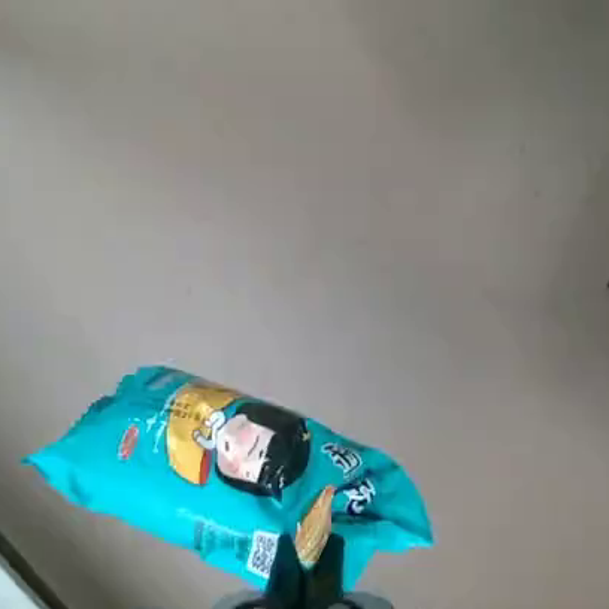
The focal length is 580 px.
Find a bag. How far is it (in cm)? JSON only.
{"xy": [212, 469], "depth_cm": 14.9}
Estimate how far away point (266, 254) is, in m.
0.394
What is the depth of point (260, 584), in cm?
14.4
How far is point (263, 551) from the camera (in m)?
0.142
